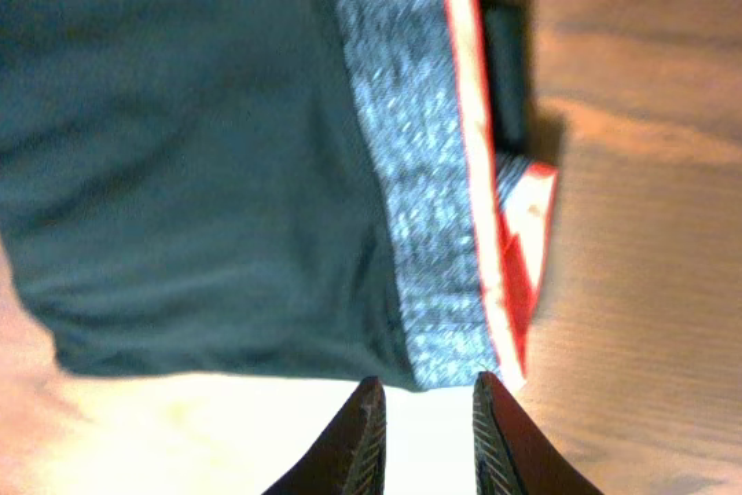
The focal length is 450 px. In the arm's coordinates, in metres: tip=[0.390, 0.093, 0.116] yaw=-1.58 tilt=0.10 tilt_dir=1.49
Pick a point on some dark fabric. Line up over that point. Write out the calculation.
Dark fabric: pixel (187, 206)
Where the gripper would land: (452, 220)
Offset right in the image ≈ -0.137 m
Offset up in the image ≈ -0.006 m (measured in the arm's xy plane; from this camera angle, the point appears above the landing spot)
Image right, in the arm's axes = (cos(yaw), sin(yaw)) = (cos(-1.58), sin(-1.58)) = (-0.009, -1.000)
Image up, in the arm's axes = (-sin(yaw), cos(yaw)) = (1.000, -0.009)
Move = offset right × image right + offset up × image up = -0.137 × (-0.009, -1.000) + (-0.006) × (1.000, -0.009) = (-0.005, 0.137) m
New position = tip + move = (0.390, 0.093) + (-0.005, 0.137) = (0.385, 0.230) m
Length of the move = √((-0.005)² + 0.137²) = 0.137 m
Lined up to begin with (within 0.02 m)? 0.137 ≥ 0.02, so no
